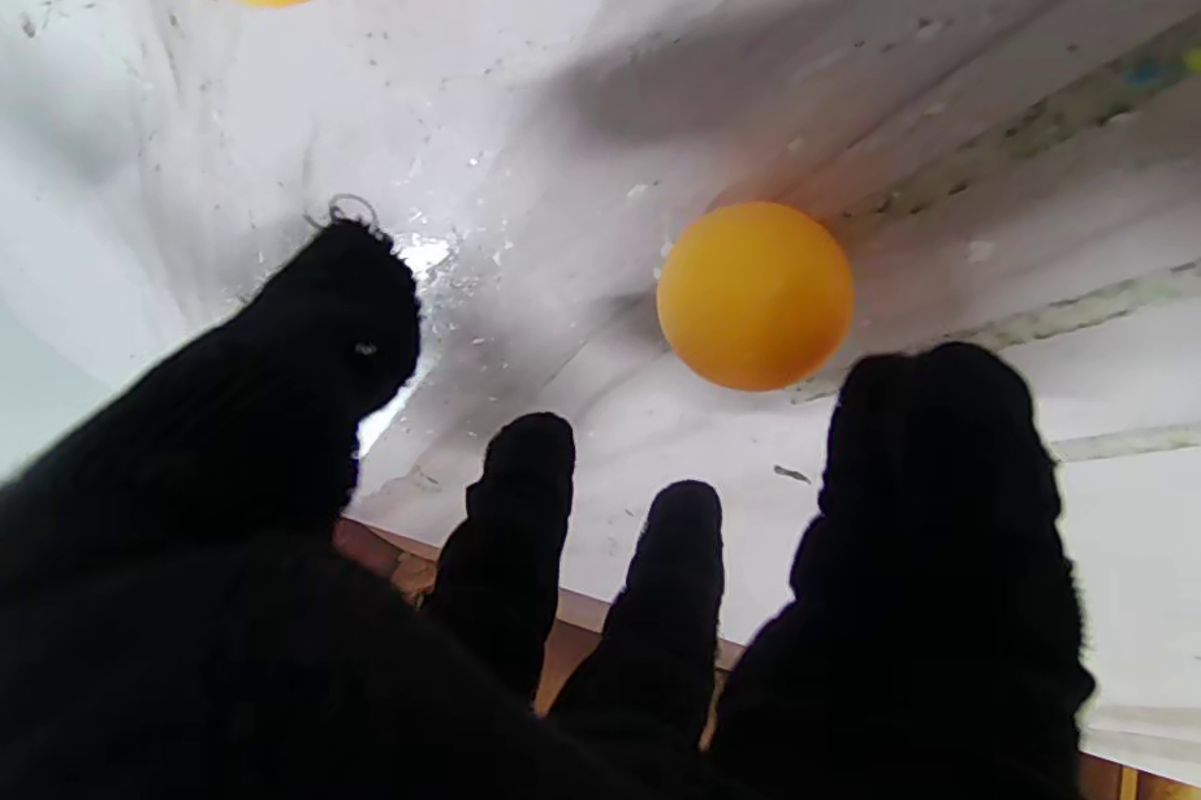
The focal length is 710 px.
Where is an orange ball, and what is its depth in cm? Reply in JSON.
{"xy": [754, 281], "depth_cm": 13.7}
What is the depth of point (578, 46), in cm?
14.4
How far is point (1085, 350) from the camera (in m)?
0.145
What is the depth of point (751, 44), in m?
0.128
